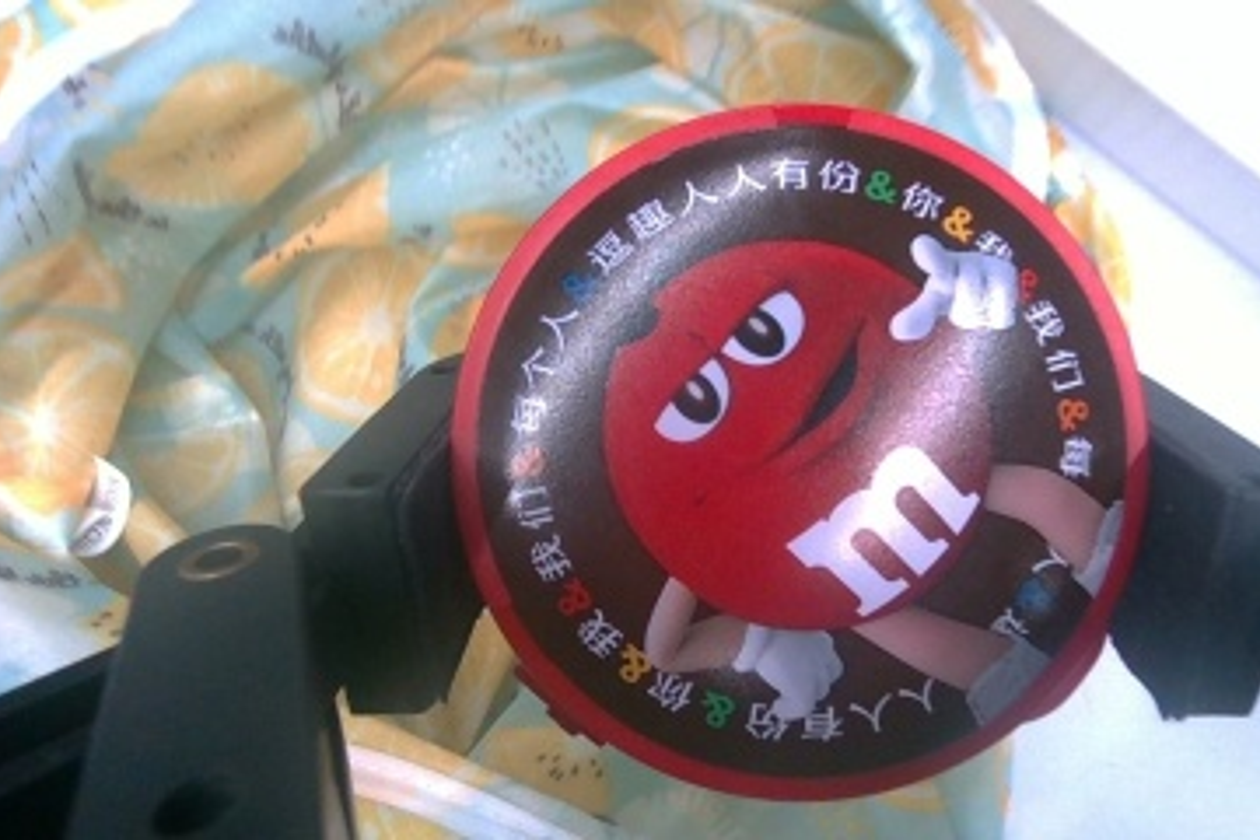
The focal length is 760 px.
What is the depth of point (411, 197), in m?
0.179
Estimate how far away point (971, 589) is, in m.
0.081
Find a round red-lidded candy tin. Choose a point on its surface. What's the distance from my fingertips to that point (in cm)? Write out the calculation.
Where the fingertips would meet: at (789, 433), depth: about 11.2 cm
Round red-lidded candy tin: at (799, 435), depth: about 8.0 cm
Ahead = object depth - fingertip depth = 8.0 - 11.2 = -3.2 cm
Right of the fingertips: about -0.2 cm
Down from the fingertips: about 0.0 cm
Total distance = sqrt(ahead^2 + right^2 + down^2) = sqrt((-3.2)^2 + (-0.2)^2 + 0.0^2) = 3.2 cm
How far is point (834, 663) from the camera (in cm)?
8.1
